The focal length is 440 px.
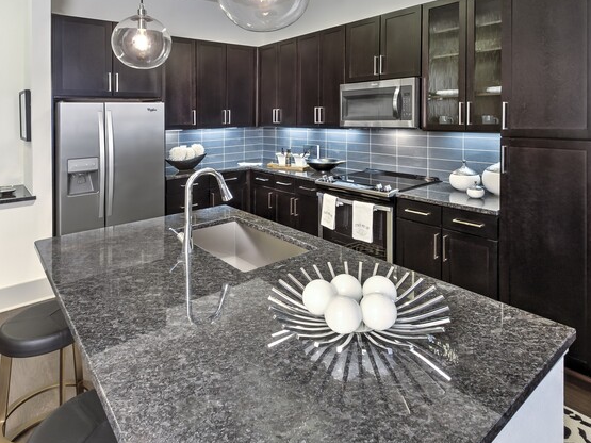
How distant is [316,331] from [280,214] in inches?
143

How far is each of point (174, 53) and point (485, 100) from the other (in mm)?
3032

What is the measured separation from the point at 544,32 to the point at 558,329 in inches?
77.3

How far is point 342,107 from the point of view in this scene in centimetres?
434

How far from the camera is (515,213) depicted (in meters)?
2.82

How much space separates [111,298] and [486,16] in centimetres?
321

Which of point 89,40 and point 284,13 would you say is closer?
point 284,13

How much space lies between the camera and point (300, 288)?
1.58 meters

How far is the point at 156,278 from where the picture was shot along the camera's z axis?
5.60 feet

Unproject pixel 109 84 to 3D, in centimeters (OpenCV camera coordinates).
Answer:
(-172, -126, 403)

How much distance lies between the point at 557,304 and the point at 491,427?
212 centimetres

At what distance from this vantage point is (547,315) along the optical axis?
2.70m

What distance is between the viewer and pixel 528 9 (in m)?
2.62

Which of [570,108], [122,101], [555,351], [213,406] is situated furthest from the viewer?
[122,101]

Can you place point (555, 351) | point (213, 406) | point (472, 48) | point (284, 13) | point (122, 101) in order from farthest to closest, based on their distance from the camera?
1. point (122, 101)
2. point (472, 48)
3. point (284, 13)
4. point (555, 351)
5. point (213, 406)

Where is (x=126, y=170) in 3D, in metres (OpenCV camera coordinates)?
(-1.56, -0.46, 4.03)

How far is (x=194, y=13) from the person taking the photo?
5.11 metres

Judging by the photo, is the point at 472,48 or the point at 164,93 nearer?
the point at 472,48

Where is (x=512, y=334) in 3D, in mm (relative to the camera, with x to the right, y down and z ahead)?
(607, 318, 1269)

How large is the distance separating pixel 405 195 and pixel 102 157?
2591mm

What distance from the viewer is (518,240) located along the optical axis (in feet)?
9.27

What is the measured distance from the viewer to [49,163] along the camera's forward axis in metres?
3.67
